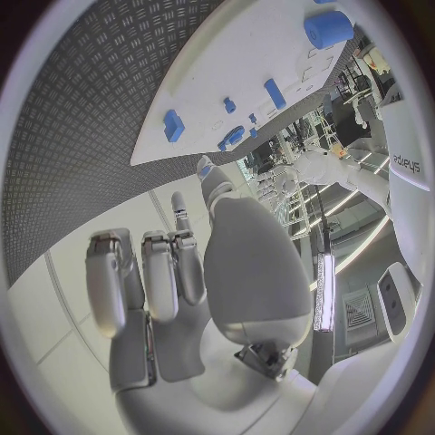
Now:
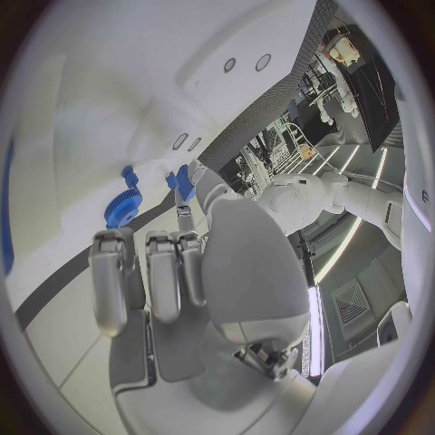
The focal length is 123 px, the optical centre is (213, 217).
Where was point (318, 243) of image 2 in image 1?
[337, 245]
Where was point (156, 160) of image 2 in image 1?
[258, 116]
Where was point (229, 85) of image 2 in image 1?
[295, 94]
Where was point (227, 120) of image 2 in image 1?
[287, 107]
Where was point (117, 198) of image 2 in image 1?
[237, 126]
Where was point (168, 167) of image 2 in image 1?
[256, 122]
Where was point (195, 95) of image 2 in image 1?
[284, 96]
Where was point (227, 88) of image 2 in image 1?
[293, 95]
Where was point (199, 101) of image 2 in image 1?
[284, 98]
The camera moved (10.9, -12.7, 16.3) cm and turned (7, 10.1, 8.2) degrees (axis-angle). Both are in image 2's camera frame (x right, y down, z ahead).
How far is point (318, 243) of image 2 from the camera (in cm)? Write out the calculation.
In image 1: (337, 245)
Lens distortion: too large to triangulate
Depth ≈ 251.2 cm
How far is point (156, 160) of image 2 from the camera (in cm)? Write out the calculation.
In image 1: (258, 116)
Lens distortion: too large to triangulate
Depth ≈ 13.7 cm
